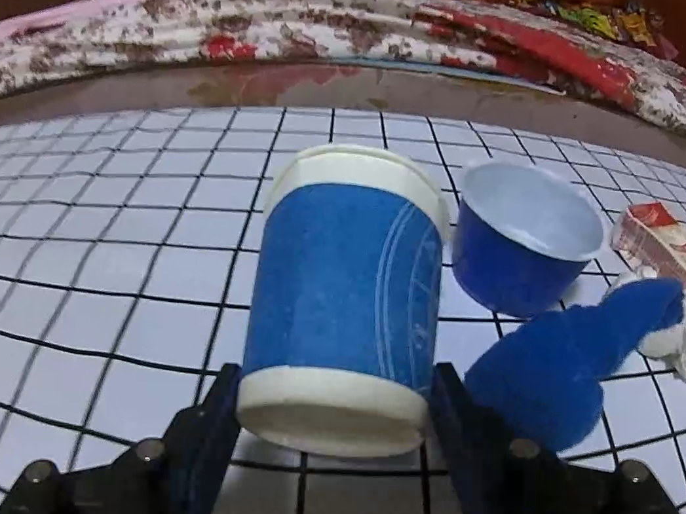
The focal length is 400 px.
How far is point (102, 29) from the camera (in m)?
0.369
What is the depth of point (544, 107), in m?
0.402
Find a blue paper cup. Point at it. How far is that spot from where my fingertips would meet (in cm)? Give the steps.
Where the fingertips would meet: pixel (333, 371), depth: about 13.1 cm
Blue paper cup: pixel (337, 368), depth: about 8.7 cm
Forward = object depth - fingertip depth = 8.7 - 13.1 = -4.4 cm
Right of the fingertips: about 0.1 cm
Down from the fingertips: about -1.2 cm
Straight-line distance = sqrt(forward^2 + right^2 + down^2) = sqrt((-4.4)^2 + 0.1^2 + (-1.2)^2) = 4.6 cm
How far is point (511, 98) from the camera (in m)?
0.401
